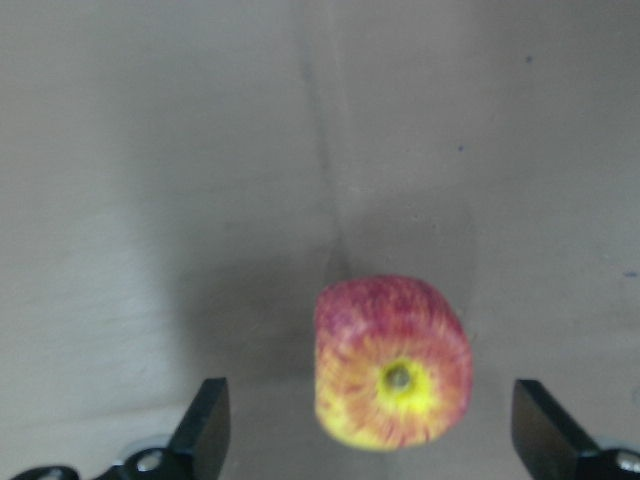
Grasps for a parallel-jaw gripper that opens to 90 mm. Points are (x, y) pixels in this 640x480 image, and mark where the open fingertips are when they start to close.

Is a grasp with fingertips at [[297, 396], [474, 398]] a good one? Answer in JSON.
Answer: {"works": true}

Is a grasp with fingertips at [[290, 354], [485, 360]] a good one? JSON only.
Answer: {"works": true}

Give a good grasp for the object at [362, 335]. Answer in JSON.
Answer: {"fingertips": [[290, 345], [486, 345]]}

